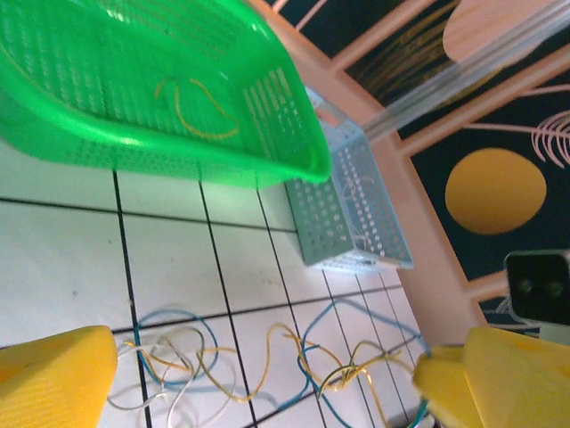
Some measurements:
The pale blue basket at x=343, y=214 appears at a camera distance of 455 mm.
The camera is separated from the spot at pixel x=546, y=281 by 198 mm.
The scene depth at the spot at pixel x=14, y=340 is 212 mm.
The z-distance from the camera to the spot at pixel x=90, y=289 is 258 mm.
Between the spot at pixel x=525, y=144 and the pale blue basket at x=343, y=214, the distance is 484 mm.
The direct distance between the spot at pixel x=90, y=289 and the spot at pixel x=492, y=68 works out to 827 mm.
